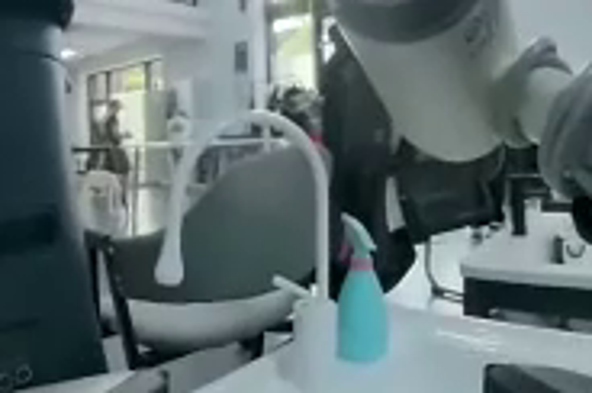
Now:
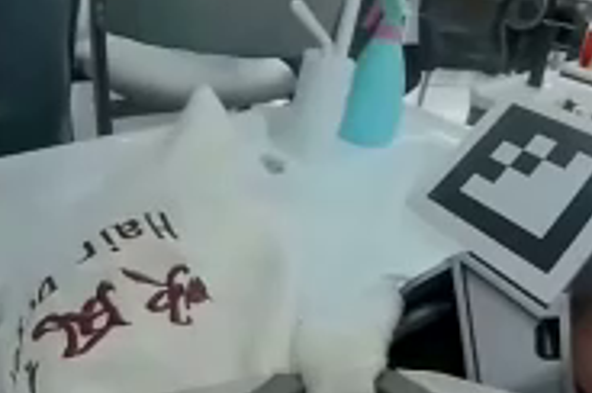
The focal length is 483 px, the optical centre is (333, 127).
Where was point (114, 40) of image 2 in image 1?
[134, 304]
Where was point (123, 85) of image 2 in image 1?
[148, 339]
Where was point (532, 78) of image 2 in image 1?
[516, 226]
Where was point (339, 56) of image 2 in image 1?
[322, 300]
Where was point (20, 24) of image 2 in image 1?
[61, 327]
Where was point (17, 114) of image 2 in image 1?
out of view
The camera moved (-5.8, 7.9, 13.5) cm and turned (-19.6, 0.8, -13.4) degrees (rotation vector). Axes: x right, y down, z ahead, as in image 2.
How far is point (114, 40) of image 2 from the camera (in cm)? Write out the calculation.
In image 1: (134, 304)
Lens distortion: too large to triangulate
Depth by eye ~ 76.0 cm
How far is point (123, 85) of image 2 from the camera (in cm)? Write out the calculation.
In image 1: (148, 339)
Lens distortion: too large to triangulate
Depth by eye ~ 78.9 cm
